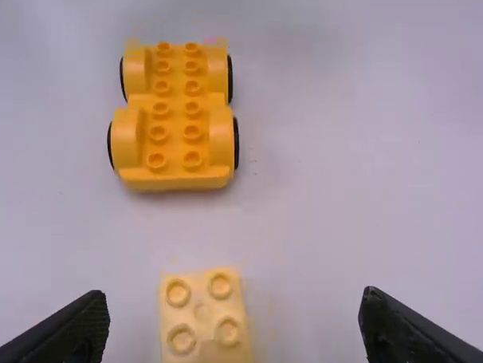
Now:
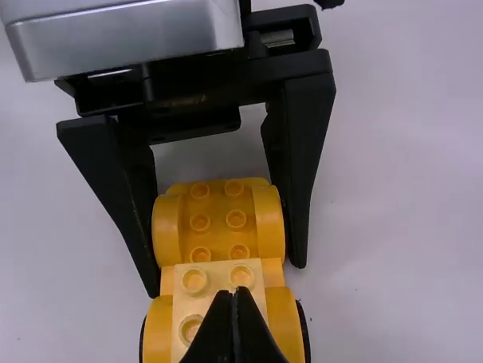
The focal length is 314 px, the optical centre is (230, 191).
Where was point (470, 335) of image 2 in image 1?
[370, 200]
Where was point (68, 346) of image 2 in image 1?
[57, 161]
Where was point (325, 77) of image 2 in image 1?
moved
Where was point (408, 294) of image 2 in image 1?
[332, 169]
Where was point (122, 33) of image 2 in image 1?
out of view
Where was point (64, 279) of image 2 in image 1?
[61, 119]
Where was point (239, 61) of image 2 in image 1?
out of view
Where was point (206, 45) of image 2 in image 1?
out of view
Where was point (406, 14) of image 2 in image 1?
out of view
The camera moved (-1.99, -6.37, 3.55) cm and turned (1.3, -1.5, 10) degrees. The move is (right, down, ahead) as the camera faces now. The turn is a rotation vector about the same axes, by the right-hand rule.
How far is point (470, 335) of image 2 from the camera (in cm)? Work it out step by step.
In image 1: (370, 200)
Lens distortion: small
With the camera's turn undone = (370, 200) rotated by (-1.3, 1.5, -10) degrees = (380, 182)
Disparity in y = 182 − 335 = -153 px
Pixels from centre = 182 − 191 = -9 px
Depth = (focal length × move down − pixels from centre × move ahead) / disparity = (314 × (-6.37) − (-9) × 3.55) / (-153) = (-2000.18 − (-31.95)) / (-153) = -1968.23 / (-153) = 12.9 cm
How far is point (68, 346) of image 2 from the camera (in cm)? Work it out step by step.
In image 1: (57, 161)
Lens distortion: small
With the camera's turn undone = (57, 161) rotated by (-1.3, 1.5, -10) degrees = (66, 198)
Disparity in y = 198 − 346 = -148 px
Pixels from centre = 198 − 191 = 7 px
Depth = (focal length × move down − pixels from centre × move ahead) / disparity = (314 × (-6.37) − 7 × 3.55) / (-148) = (-2000.18 − 24.85) / (-148) = -2025.03 / (-148) = 13.7 cm
